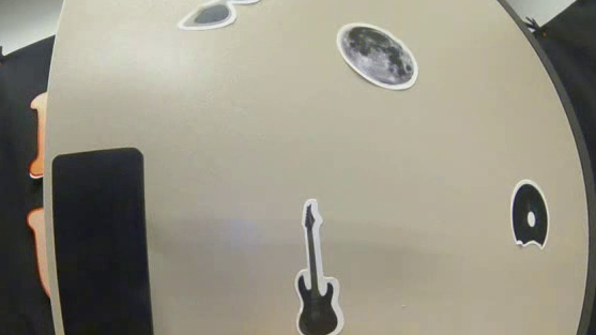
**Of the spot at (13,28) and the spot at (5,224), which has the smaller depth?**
the spot at (5,224)

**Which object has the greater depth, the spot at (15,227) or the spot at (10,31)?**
the spot at (10,31)

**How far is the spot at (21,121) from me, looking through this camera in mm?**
about 905 millimeters

